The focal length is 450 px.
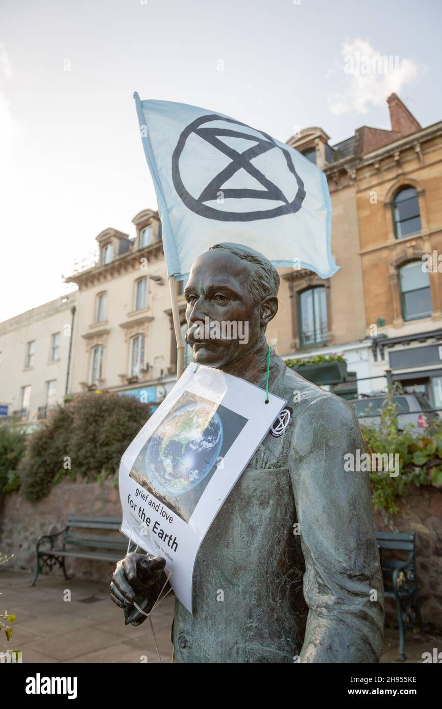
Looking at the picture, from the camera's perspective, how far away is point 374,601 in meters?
0.92

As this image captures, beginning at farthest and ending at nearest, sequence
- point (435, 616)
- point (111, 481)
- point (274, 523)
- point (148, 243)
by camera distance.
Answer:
point (148, 243), point (111, 481), point (435, 616), point (274, 523)

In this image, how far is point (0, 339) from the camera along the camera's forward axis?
105 ft

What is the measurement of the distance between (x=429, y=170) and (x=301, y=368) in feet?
27.7

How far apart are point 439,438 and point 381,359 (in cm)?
1013

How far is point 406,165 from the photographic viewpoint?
14.8m

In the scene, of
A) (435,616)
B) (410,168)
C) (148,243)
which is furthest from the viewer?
(148,243)

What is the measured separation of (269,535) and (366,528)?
0.78 ft

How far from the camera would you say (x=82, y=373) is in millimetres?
24531

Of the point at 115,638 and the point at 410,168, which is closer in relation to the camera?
the point at 115,638

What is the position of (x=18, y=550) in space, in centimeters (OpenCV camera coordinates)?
(-371, 358, 820)

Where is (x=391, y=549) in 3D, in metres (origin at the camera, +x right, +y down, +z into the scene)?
(1.71, 1.96, 4.51)

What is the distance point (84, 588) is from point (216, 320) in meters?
6.65

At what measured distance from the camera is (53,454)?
26.6ft

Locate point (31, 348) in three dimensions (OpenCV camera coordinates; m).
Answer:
(-12.34, -0.38, 29.19)

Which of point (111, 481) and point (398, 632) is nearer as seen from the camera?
point (398, 632)

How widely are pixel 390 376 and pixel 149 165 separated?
5.29m

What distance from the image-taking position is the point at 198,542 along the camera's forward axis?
1.12 m

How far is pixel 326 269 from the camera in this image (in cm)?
345

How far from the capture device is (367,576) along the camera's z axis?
0.94m

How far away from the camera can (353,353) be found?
48.3 ft

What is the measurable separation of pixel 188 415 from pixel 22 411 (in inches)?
1155
